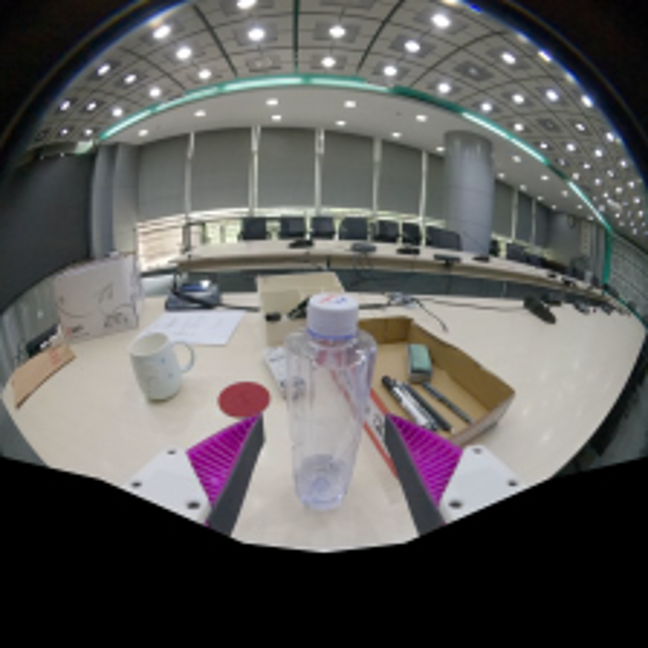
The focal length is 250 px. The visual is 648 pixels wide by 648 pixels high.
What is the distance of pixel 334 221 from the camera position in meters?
4.782

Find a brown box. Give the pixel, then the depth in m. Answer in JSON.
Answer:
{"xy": [290, 293], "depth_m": 0.640}

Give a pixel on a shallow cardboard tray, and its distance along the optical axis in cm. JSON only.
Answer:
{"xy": [441, 371], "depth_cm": 49.5}

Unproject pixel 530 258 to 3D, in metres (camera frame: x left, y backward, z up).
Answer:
(-3.539, -3.132, 1.098)

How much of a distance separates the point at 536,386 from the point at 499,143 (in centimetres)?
504.4

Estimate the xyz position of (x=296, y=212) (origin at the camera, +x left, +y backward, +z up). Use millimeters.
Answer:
(606, -4906, 2293)

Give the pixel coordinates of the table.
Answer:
(551, 377)

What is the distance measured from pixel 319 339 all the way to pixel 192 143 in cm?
568.7

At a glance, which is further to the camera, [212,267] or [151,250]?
[151,250]

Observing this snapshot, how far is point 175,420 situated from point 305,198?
17.309 feet

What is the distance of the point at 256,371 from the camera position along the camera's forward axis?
18.81 inches

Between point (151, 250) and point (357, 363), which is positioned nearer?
point (357, 363)

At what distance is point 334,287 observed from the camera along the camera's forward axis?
69.7 cm

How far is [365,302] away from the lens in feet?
2.865

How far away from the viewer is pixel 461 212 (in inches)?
142.47

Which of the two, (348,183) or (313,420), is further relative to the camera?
(348,183)

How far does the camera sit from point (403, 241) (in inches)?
215.34

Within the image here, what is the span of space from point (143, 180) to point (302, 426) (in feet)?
19.292

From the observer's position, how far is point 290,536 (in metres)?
0.194

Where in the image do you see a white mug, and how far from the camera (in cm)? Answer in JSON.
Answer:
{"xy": [154, 365], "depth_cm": 33.2}

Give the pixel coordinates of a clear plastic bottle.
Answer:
(331,406)

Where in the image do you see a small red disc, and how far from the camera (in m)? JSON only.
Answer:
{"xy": [247, 397], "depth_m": 0.404}

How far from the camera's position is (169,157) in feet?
11.554
